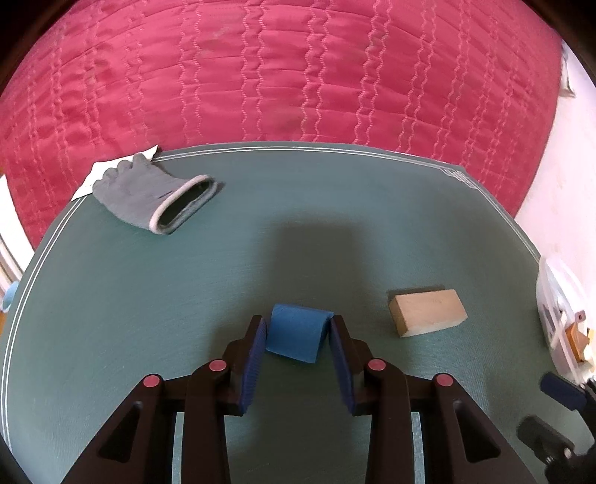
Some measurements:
Q: Depth check: is the spot at pixel (294, 458) in front of the spot at pixel (193, 392) from the camera's point of view?
A: No
Q: What's nearer the camera in this picture, the blue block at (296, 337) or the spot at pixel (107, 230)? Tell me briefly.
A: Going with the blue block at (296, 337).
Q: Report the depth value at the spot at pixel (406, 137). Tell me briefly.
A: About 0.380 m from the camera.
